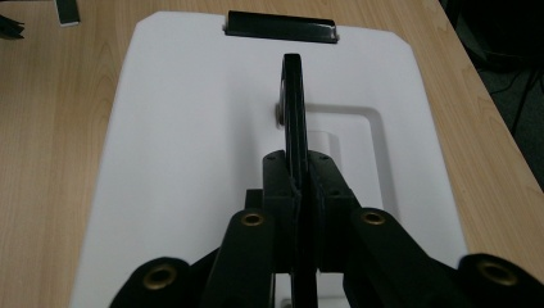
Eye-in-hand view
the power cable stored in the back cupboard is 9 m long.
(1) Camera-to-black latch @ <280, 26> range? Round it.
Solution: 16 cm
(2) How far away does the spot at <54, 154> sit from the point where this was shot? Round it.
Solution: 27 cm
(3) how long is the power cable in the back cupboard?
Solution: 9 m
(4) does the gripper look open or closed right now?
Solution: it looks closed
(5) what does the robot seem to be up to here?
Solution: it seems to be working with a white plastic case or box lying on a table, though the exact task isn't clear.
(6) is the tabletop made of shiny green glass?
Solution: no, it has a light wood look
